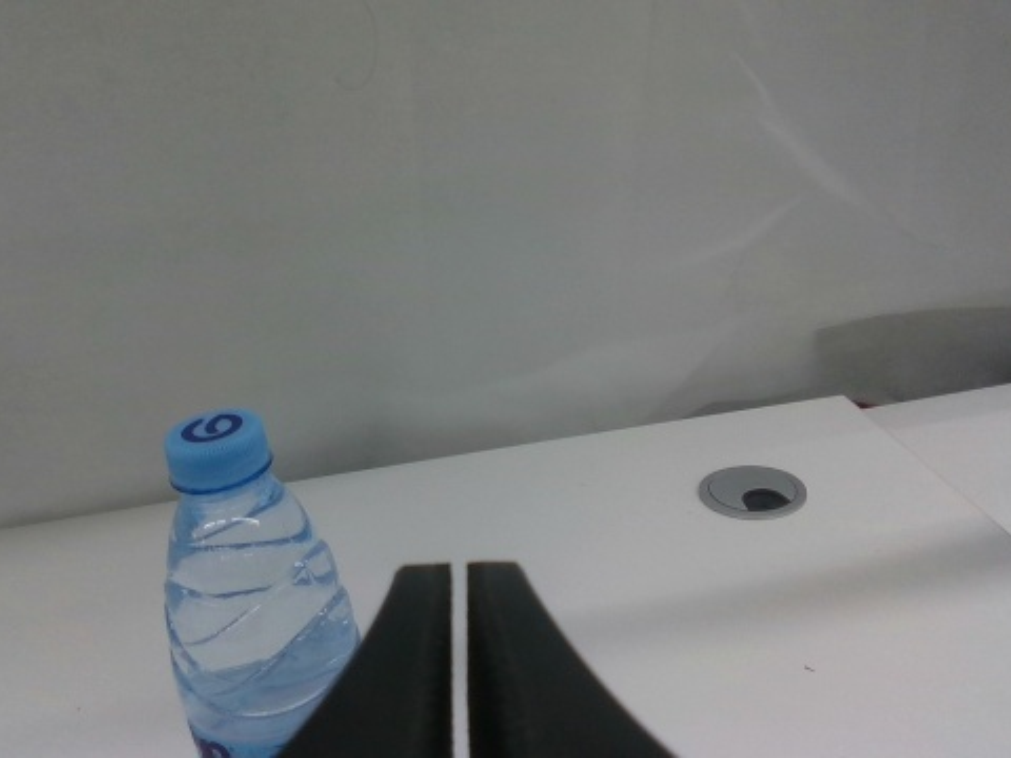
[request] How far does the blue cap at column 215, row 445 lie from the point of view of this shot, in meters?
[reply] approximately 0.275 meters
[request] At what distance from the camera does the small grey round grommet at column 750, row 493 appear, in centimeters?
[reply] approximately 52.9 centimeters
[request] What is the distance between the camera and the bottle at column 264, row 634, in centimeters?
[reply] approximately 28.9 centimeters
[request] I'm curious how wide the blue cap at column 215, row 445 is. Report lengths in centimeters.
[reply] approximately 3.0 centimeters
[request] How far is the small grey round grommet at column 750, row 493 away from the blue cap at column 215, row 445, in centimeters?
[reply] approximately 35.4 centimeters
